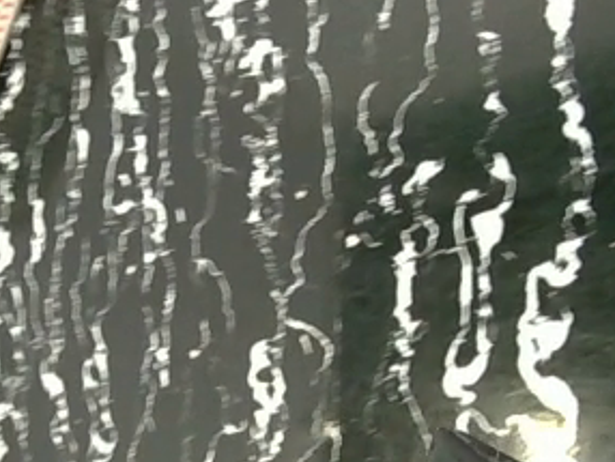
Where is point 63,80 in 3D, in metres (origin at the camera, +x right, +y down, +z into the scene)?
(-0.198, -0.122, 0.680)

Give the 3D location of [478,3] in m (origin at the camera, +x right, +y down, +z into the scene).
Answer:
(0.085, -0.114, 0.458)

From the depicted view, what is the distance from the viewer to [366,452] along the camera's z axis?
1.487 ft

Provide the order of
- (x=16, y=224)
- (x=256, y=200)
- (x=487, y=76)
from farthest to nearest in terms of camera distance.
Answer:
(x=16, y=224), (x=256, y=200), (x=487, y=76)

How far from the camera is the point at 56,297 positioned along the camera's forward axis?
646 millimetres

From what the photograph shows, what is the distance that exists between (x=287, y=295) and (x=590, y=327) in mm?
177

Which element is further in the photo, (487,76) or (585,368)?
(487,76)

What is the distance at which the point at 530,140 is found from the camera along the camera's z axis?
0.428 meters

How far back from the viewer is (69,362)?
24.49 inches

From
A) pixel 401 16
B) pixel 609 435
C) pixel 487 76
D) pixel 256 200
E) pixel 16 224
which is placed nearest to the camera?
pixel 609 435

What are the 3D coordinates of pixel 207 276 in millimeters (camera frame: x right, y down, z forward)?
(-66, 30, 547)

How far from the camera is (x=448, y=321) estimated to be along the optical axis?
437 mm

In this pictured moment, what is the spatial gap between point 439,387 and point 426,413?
15 millimetres

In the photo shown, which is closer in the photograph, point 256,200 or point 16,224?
point 256,200

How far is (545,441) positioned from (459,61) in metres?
0.197

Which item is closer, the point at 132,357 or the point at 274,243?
the point at 274,243

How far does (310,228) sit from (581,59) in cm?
16.7

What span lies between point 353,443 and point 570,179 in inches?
6.88

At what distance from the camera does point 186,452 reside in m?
0.534

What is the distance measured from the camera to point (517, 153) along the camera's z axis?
43.1 cm

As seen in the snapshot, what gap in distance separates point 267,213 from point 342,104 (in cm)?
7.9

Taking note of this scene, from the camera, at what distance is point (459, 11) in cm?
46.5

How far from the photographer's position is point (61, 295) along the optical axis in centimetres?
64.2
